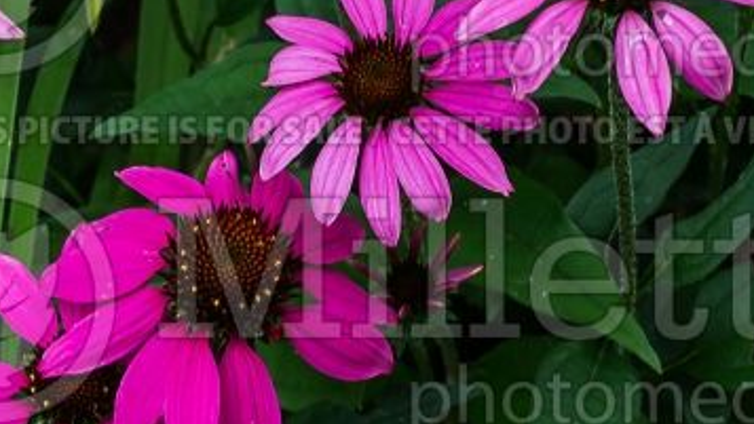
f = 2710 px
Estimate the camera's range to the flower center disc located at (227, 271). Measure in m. It's about 0.736 m away.
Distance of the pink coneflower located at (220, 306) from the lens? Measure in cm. Maybe 73.9 cm.
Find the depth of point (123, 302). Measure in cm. 72.5 cm, roughly.
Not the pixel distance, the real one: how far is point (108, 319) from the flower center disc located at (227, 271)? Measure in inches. I get 1.5 in.
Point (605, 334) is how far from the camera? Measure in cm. I'd say 79.1 cm.
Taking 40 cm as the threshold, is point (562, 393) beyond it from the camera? Yes
